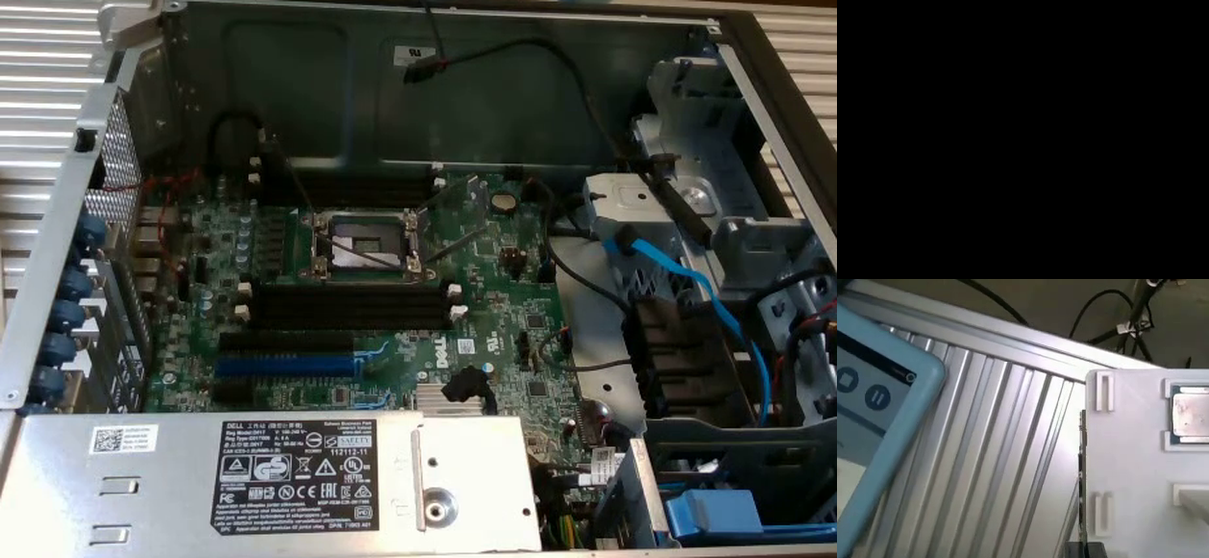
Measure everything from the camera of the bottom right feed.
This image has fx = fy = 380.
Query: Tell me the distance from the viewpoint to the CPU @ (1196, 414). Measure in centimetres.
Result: 32.1 cm.
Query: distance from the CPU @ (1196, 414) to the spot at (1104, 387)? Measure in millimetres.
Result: 85 mm.
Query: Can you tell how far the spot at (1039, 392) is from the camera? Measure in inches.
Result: 14.3 in.
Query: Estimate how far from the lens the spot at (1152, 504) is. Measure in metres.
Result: 0.339 m.
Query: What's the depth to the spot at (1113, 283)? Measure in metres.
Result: 1.205 m.
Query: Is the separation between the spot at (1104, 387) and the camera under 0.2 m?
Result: No.
